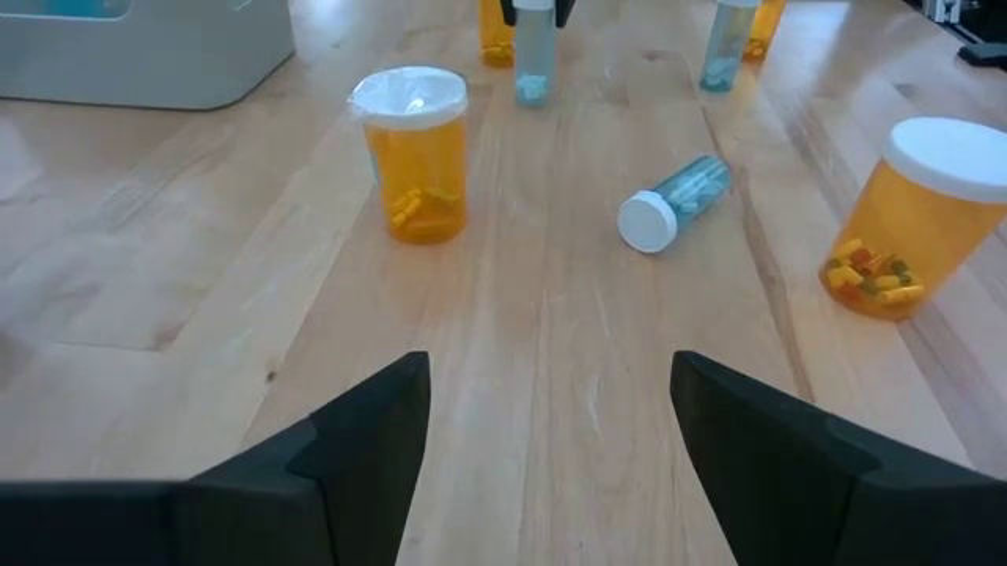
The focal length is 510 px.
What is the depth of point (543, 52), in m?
0.309
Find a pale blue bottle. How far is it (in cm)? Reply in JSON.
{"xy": [735, 22], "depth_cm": 32.0}
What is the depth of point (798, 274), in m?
0.221
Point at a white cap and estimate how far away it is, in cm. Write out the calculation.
Location: (649, 222)
Edges: (627, 199), (665, 245)
Size in the image = √((665 − 627)² + (245 − 199)²) = 60 px
True size ≈ 2.6 cm
Depth = focal length × true size ÷ size in the image = 510 × 2.6 ÷ 60 = 22.1 cm
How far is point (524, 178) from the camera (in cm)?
27.5
